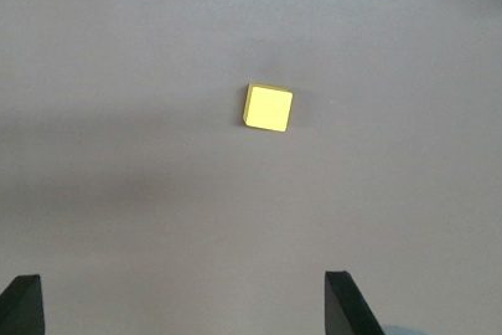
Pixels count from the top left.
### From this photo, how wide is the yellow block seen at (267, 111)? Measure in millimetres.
Somewhere near 55 millimetres.

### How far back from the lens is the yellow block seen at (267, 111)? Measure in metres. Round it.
Its depth is about 0.59 metres.

